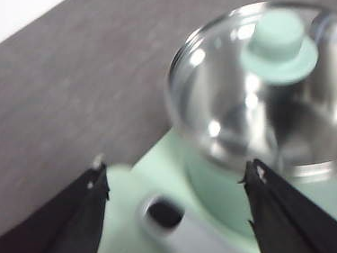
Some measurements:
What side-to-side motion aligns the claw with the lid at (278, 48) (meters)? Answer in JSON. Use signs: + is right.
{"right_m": 0.062}
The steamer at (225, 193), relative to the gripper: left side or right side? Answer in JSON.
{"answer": "right"}
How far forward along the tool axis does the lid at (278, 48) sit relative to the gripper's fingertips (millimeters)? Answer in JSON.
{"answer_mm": 138}
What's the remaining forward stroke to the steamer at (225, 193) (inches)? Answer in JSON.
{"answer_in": 4.6}
